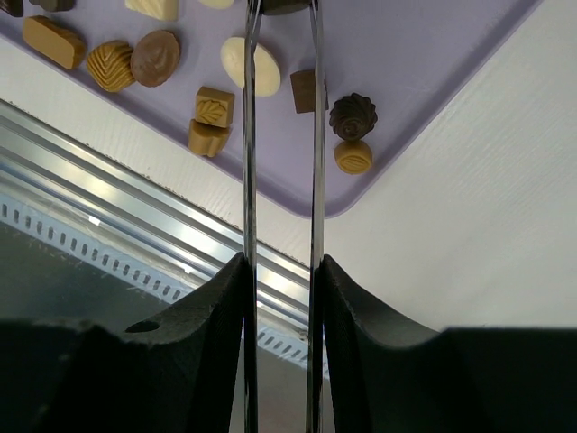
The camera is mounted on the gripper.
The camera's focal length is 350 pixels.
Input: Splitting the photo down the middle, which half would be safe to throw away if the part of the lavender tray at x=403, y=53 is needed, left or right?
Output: Left.
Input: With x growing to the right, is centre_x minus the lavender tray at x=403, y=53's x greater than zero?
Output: No.
